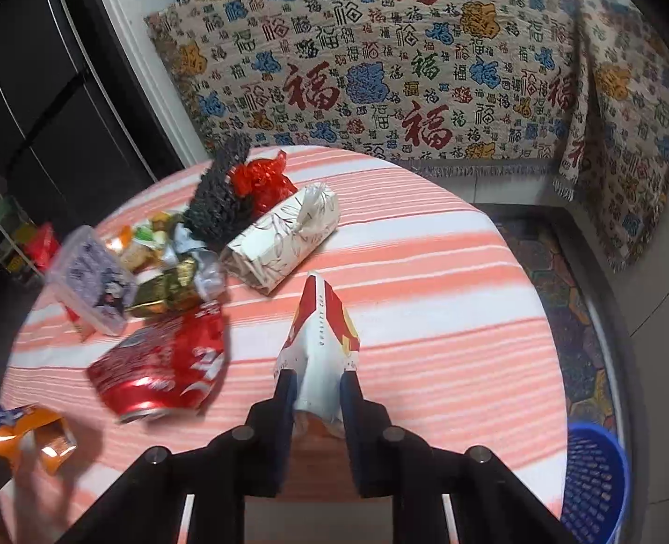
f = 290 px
**For this image, determine the depth of the spot at (116, 380). Answer in mm.**
approximately 116 mm

**distance from camera to the spot at (446, 375)? Answer in mm.**
approximately 142 mm

**Guess how far the spot at (389, 109) is from the lens. Answer in mm.**
approximately 561 mm

**Camera distance of the spot at (374, 332)? Answer in mm.**
approximately 167 mm

**please estimate depth for the spot at (298, 97)
Answer in mm.**
approximately 550 mm

**How far away from the viewer does the spot at (530, 227) sit? Answer in mm.**
approximately 793 mm

